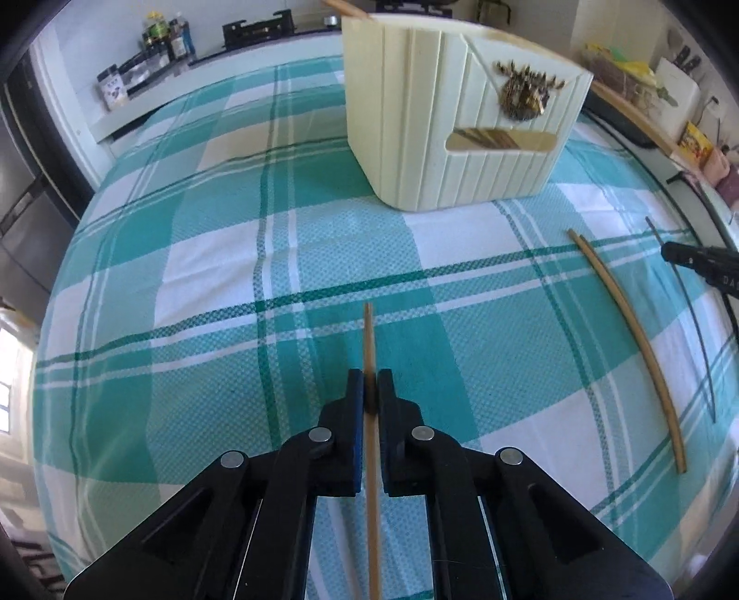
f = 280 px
How far does the camera sit from pixel [341, 358]? Answer: approximately 14.1 centimeters
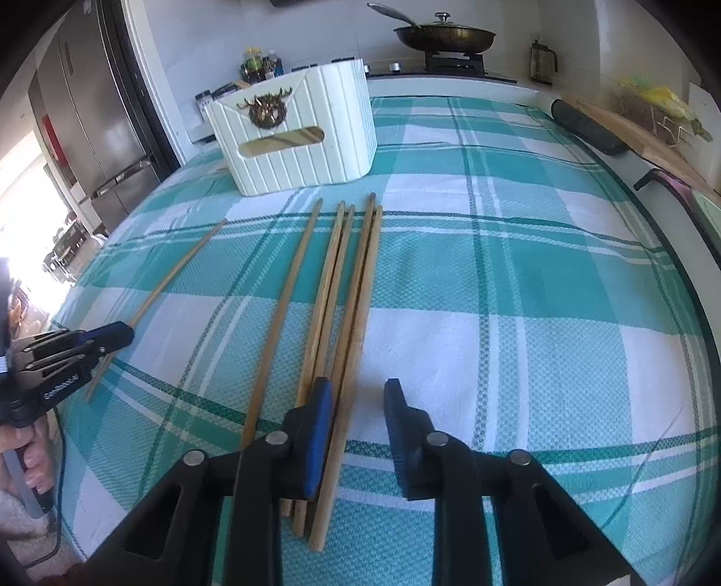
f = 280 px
How far does the camera sit from pixel [409, 427]? Answer: approximately 8.3 centimeters
